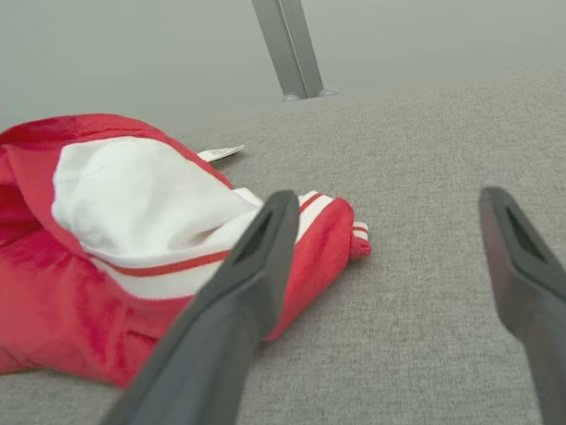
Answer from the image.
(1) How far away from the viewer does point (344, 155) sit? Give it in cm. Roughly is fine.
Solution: 32 cm
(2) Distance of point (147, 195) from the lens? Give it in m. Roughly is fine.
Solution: 0.21 m
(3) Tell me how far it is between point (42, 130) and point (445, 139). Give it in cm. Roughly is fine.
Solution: 28 cm
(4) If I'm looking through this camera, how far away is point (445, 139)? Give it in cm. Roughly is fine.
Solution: 30 cm
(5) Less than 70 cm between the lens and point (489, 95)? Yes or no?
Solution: Yes
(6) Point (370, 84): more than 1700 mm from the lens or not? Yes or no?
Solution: No
